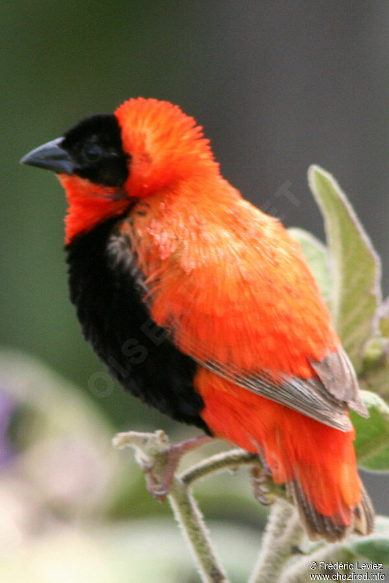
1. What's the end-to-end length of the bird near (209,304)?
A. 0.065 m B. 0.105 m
B
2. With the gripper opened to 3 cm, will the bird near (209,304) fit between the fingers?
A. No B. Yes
A
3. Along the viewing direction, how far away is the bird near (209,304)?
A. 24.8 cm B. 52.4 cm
A
